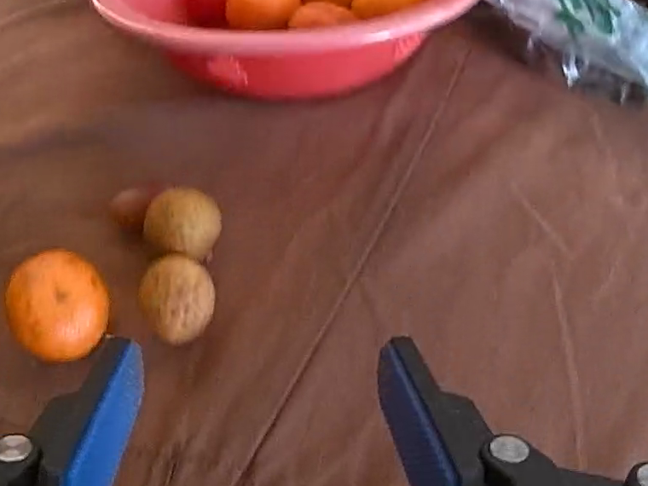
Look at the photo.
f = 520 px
> With the wrist camera held in place, toward which side should the tan round fruit at x=178, y=287 be moved to centre it horizontally in the image?
Right.
> If the fingers spread to 0.057 metres, is the tan round fruit at x=178, y=287 narrow enough for them? (Y/N)
Y.
